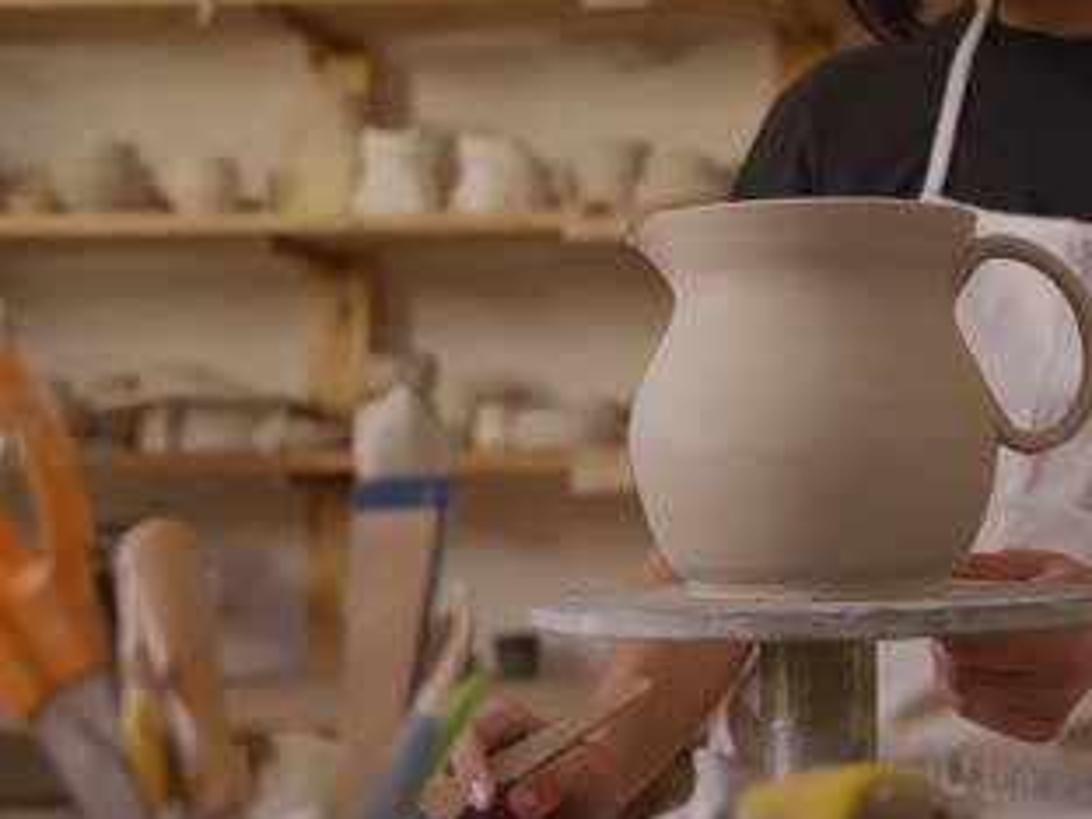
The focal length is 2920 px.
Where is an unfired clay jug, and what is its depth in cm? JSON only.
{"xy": [827, 397], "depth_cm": 122.8}
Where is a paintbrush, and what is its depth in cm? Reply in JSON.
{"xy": [390, 575], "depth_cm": 98.2}
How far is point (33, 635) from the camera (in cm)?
97.5
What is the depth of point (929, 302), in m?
1.26
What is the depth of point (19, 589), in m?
0.97
